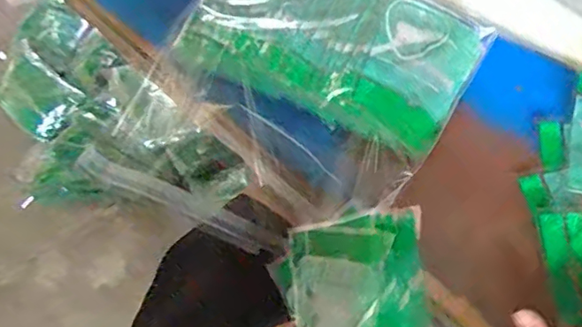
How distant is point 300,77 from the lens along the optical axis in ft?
1.532

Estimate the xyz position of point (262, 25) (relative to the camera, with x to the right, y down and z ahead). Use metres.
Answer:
(-0.020, -0.122, 0.488)

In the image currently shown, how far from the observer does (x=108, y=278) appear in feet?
4.162

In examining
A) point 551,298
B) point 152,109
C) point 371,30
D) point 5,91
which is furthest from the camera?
point 5,91

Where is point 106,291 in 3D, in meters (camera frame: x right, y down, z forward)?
(-0.400, 0.294, 1.259)

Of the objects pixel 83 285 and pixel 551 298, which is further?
pixel 83 285

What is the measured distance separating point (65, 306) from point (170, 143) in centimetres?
41.0

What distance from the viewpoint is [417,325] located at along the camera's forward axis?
0.369 m

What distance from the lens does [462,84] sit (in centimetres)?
47.9

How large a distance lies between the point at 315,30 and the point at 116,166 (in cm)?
88.5

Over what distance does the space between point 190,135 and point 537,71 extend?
0.824 metres

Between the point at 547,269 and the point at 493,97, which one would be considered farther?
the point at 493,97

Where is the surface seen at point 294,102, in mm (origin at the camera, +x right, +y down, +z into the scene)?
(7, -53, 469)

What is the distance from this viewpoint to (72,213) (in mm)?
1301

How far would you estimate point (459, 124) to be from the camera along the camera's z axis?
18.48 inches

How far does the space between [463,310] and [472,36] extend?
0.268 metres

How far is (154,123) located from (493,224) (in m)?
0.896

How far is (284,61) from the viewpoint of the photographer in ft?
1.551

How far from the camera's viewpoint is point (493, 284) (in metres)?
0.407

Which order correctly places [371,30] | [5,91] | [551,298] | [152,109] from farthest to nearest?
1. [5,91]
2. [152,109]
3. [371,30]
4. [551,298]

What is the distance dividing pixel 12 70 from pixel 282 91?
1.210 metres

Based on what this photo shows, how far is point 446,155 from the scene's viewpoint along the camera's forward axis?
0.461 meters

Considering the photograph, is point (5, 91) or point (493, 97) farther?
point (5, 91)
